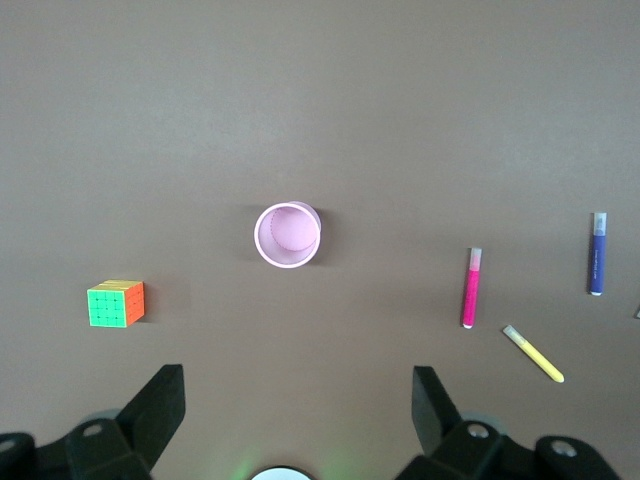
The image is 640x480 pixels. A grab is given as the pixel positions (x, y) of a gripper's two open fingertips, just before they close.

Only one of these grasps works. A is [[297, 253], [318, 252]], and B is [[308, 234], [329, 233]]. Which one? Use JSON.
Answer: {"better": "B", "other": "finger_hits_object"}

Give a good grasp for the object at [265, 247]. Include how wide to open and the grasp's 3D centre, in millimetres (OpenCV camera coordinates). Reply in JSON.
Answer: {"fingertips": [[301, 240], [325, 259]], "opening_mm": 43, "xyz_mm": [-14, 8, 554]}

